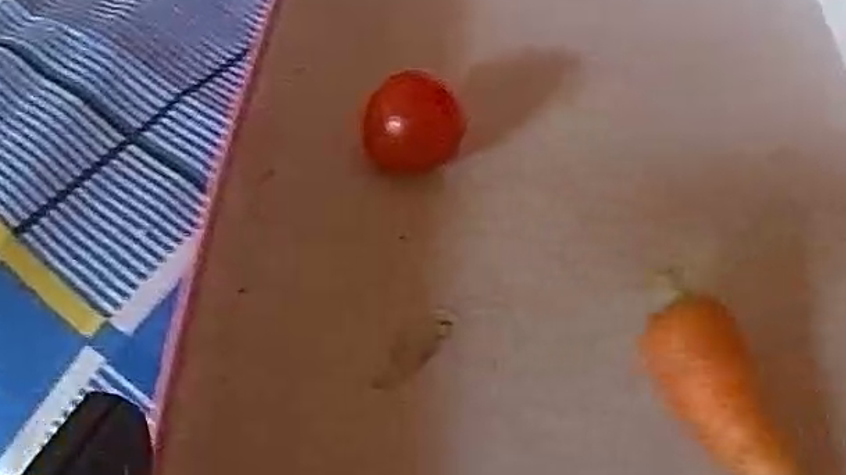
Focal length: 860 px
Interpolating halfway from the red tomato located at (414, 122) toward the carrot, is the new point to the left or right of where you started?
=> right
Looking from the camera, should the label 'the red tomato located at (414, 122) is on the left of the carrot' be rejected?
=> no
To crop the red tomato located at (414, 122) out of the photo while keeping the carrot, which edge should you trim from: top or bottom?
=> top
Viewing this photo on a small screen that starts at the top and scrolls down, which of the carrot or the red tomato located at (414, 122) comes into view first?
=> the red tomato
